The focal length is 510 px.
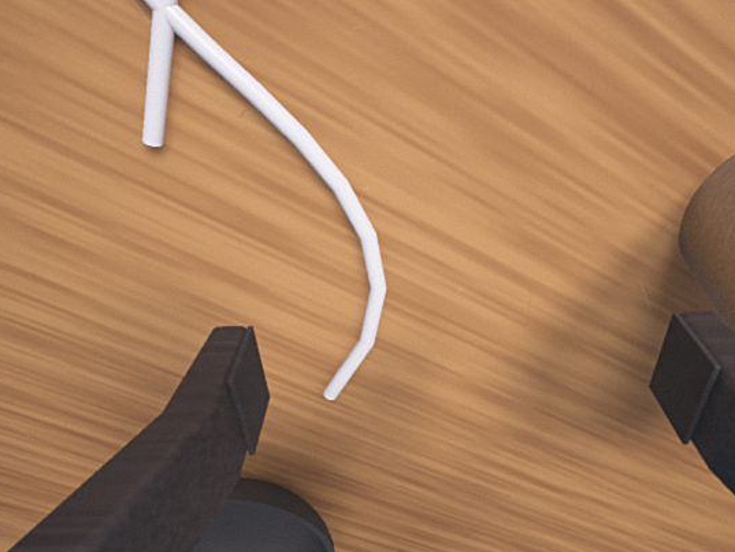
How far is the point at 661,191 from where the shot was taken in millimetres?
176

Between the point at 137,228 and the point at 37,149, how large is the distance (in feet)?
0.126

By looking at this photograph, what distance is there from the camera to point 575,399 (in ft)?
0.749

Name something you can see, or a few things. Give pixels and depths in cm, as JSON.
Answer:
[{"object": "bowl", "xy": [259, 551], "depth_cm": 28.4}]

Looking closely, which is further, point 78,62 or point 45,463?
point 45,463

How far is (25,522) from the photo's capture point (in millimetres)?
283

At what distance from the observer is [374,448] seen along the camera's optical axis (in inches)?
9.76

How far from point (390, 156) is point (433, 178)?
0.055 feet

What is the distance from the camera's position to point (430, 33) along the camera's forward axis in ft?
0.500

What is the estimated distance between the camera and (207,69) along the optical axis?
0.523 feet

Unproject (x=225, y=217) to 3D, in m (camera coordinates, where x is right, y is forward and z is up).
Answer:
(-0.051, 0.185, 0.021)

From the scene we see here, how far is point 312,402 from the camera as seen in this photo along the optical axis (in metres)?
0.232

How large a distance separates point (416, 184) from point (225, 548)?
0.233 meters

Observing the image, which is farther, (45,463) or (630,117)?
(45,463)

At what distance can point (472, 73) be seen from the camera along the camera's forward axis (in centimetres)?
15.8

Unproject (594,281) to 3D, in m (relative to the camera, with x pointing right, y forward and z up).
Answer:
(0.090, 0.196, -0.002)
